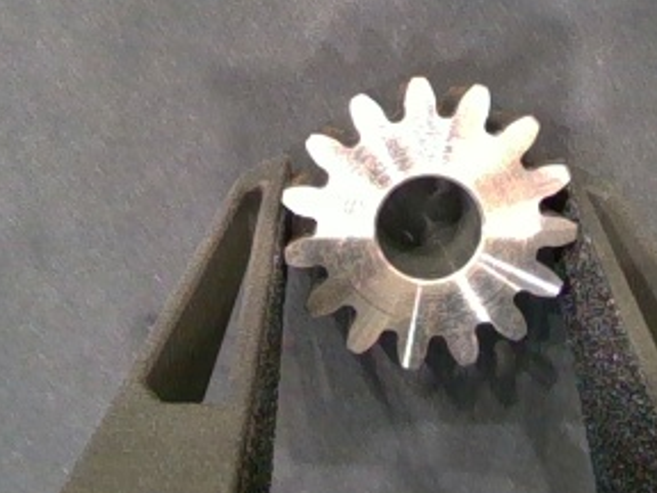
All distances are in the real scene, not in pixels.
- Distance, pixel [26, 37] to pixel [594, 261]?
- about 10.1 centimeters
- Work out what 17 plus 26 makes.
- 17 plus 26 makes 43.
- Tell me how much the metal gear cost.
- Can't tell from the photo.
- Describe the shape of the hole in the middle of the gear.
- The hole is round.
- From pixel [151, 286], how far is the silver gear at [427, 247]?
- about 5.2 centimeters
- what is distance of pixel [594, 261] to the camera
- about 9.9 centimeters
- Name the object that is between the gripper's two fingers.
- A metal gear.
